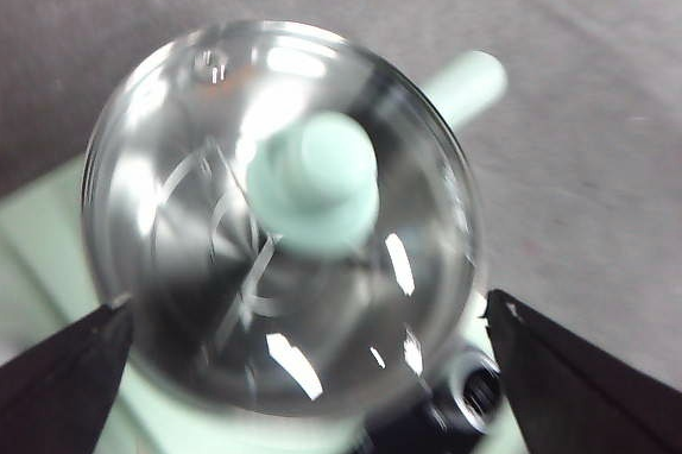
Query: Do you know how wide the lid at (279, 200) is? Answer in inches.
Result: In reality, the lid at (279, 200) is 5.9 inches wide.
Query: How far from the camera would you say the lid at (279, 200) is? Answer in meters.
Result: The depth of the lid at (279, 200) is 0.178 meters.
